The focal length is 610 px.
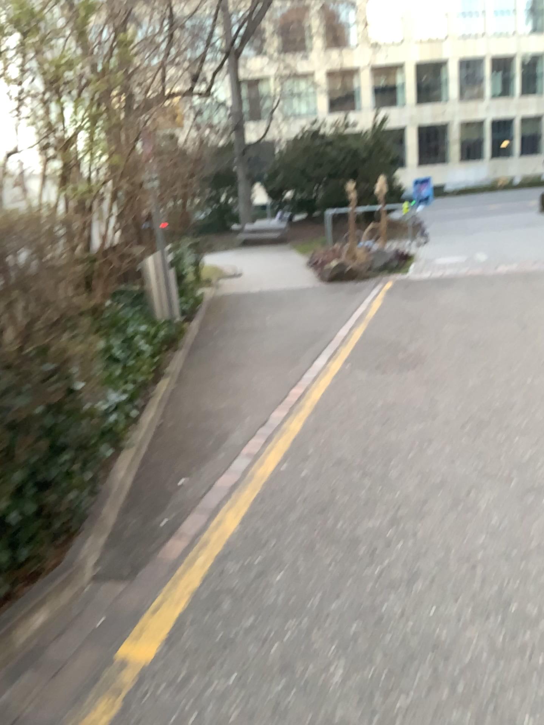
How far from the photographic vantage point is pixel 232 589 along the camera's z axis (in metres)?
2.44

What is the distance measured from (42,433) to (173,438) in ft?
5.43

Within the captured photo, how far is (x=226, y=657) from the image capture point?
2059 mm

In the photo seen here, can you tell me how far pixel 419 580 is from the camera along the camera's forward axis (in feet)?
7.73

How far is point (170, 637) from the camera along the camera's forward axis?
2191mm

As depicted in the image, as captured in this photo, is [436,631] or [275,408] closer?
[436,631]

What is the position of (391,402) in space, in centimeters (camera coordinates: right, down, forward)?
(89, 35, 451)

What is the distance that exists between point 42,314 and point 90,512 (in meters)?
1.07

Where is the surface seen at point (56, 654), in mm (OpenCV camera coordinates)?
(-758, 1061, 2146)

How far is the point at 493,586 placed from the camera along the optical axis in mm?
2283

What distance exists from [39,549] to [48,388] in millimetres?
657

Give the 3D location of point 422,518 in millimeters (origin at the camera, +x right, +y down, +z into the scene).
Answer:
(703, 760, 2814)

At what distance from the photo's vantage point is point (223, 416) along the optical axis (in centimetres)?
445

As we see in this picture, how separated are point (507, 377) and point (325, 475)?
2135 millimetres

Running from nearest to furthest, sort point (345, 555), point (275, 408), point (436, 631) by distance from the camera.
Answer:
1. point (436, 631)
2. point (345, 555)
3. point (275, 408)

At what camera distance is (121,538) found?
2.88 m

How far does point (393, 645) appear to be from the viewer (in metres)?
2.03

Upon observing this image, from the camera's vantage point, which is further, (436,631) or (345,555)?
(345,555)

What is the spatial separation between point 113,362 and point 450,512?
2951 mm

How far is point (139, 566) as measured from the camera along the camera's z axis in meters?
2.66

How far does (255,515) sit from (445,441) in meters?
1.35

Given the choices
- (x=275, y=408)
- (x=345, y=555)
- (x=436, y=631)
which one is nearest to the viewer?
(x=436, y=631)
